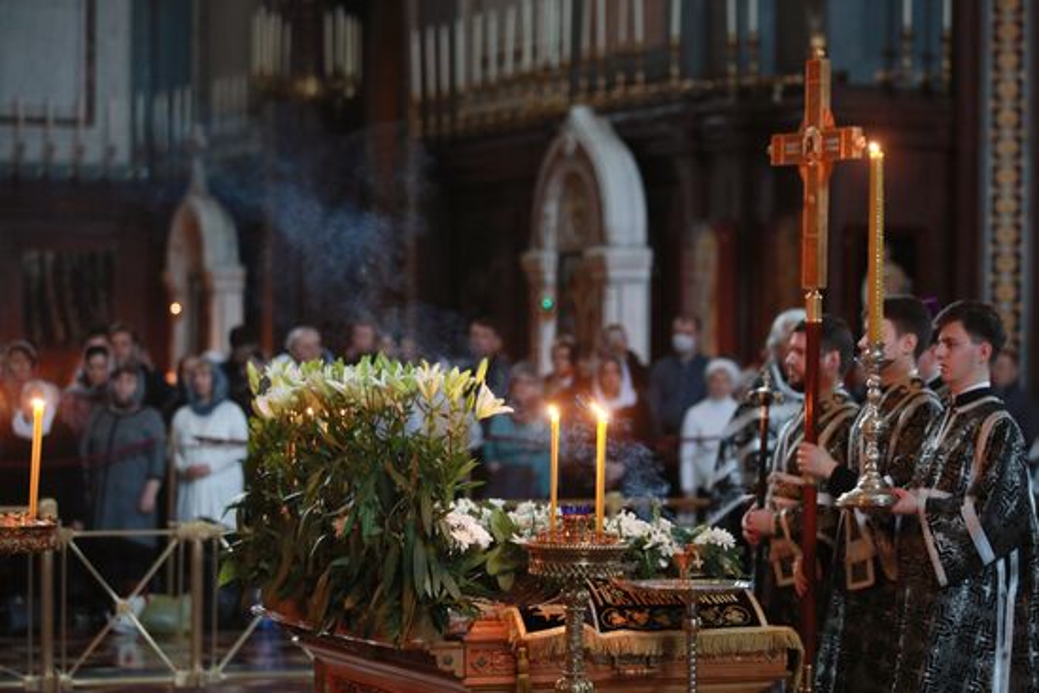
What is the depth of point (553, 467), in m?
6.199
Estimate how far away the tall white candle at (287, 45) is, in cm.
1739.1
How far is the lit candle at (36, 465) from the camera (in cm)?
669.9
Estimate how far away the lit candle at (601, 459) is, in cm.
603.7
